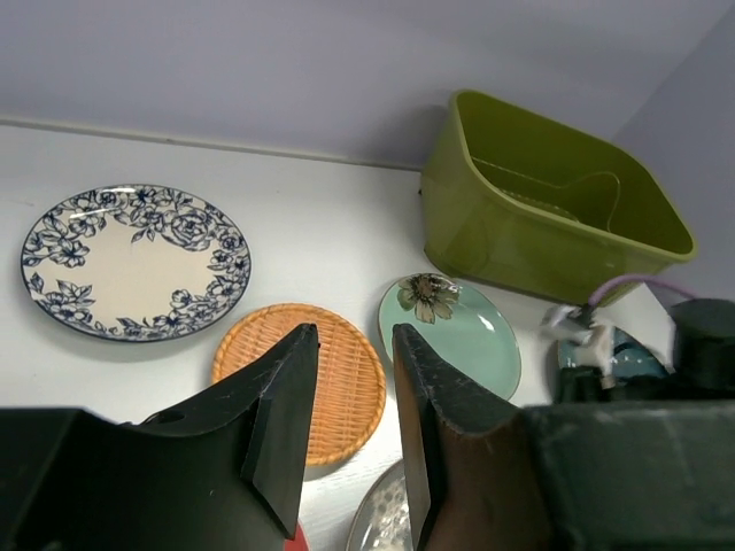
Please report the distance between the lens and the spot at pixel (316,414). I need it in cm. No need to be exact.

About 44cm

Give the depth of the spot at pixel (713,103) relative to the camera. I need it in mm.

About 755mm

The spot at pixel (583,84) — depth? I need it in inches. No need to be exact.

About 31in

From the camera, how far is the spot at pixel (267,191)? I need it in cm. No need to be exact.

About 62cm

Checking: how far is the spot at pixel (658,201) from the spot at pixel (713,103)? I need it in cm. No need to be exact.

About 22cm

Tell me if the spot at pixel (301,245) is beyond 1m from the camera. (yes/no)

No

